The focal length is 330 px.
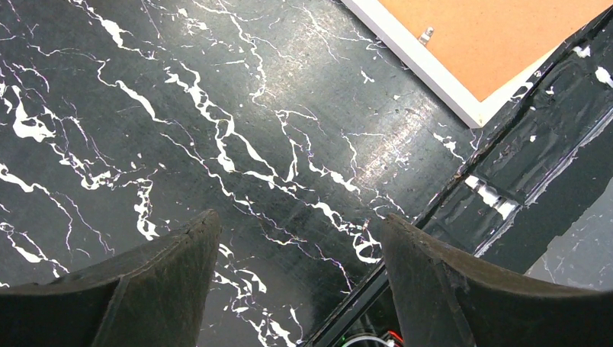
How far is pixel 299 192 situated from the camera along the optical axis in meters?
0.331

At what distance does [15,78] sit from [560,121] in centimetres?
53.7

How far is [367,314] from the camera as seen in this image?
350mm

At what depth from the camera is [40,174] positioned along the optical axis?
32.1 cm

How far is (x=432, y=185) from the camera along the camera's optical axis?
33.4 centimetres

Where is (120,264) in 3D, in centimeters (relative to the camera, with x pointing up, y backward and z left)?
(-2.4, -8.5, 4.8)

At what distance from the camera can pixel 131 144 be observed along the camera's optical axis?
321 mm

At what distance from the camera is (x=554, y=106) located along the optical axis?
0.331m

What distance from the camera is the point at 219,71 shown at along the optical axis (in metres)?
0.315

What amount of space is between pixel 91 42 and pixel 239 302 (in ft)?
0.963

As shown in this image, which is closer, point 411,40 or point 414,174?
point 411,40

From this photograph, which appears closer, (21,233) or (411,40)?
(411,40)

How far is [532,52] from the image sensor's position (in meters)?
0.279

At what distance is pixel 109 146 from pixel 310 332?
28.0 centimetres

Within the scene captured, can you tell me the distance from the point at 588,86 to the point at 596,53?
0.033 meters

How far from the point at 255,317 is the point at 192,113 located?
0.720 feet

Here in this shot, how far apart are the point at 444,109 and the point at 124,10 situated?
32.1 cm

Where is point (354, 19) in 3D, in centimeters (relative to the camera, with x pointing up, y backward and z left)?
(14.6, -31.3, -4.6)

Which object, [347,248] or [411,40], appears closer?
[411,40]

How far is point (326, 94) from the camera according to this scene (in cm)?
32.1

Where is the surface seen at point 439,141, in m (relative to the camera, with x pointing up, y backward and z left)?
(0.032, -0.329, -0.133)
